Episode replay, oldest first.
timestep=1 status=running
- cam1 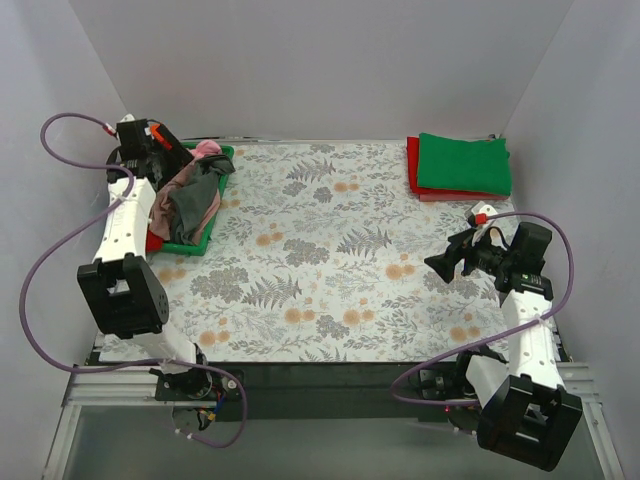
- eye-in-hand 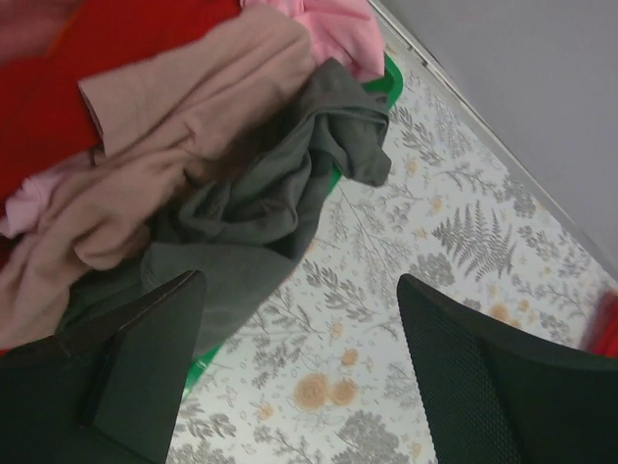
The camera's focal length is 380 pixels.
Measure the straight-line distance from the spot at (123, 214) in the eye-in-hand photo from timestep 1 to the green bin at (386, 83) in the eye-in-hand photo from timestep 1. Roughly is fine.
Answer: 26cm
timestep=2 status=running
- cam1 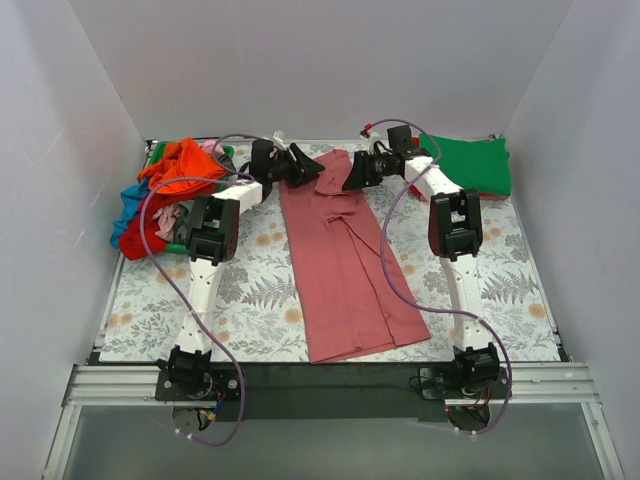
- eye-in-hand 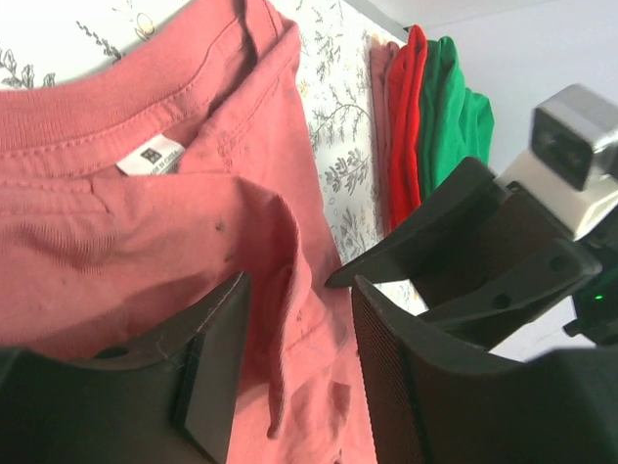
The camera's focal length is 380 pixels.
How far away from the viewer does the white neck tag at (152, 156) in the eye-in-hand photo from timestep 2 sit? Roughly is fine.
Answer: 13cm
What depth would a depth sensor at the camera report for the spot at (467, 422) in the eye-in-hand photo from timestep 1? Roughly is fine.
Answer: 9cm
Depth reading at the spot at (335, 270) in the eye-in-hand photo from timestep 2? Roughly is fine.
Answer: 26cm
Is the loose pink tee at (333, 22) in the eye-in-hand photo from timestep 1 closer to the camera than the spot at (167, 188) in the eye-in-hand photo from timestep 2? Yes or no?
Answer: No
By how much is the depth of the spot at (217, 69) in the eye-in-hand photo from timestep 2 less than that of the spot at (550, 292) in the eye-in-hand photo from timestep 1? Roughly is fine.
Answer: 42cm
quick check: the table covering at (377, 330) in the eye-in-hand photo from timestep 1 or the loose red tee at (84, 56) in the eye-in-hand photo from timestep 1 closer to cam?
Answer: The loose red tee
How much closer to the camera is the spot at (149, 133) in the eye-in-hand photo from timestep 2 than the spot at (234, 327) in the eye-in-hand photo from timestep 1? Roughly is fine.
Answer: 11cm
